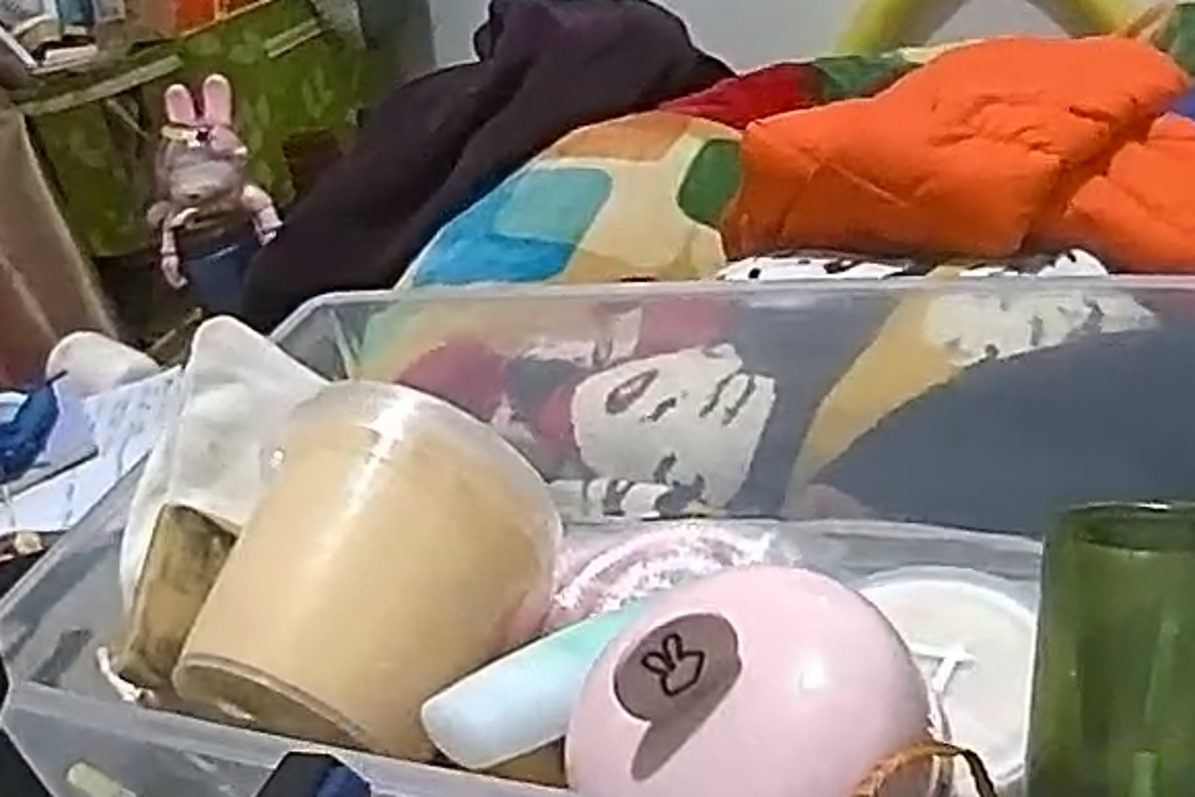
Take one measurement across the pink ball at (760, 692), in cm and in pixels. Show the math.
Real size: about 5.2 cm
Endpoints: (592, 673), (928, 712)
Size in pixels = sqrt((928 - 592)^2 + (712 - 673)^2) = 338 px
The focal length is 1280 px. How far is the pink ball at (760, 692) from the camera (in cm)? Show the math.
Depth = focal length * real size / size in pixels = 1280 * 5.2 / 338 = 19.7 cm
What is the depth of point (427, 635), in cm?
22.9
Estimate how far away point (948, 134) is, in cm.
48.2
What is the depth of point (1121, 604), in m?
0.194
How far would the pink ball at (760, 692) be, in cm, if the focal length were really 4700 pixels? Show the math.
Depth = focal length * real size / size in pixels = 4700 * 5.2 / 338 = 72.3 cm
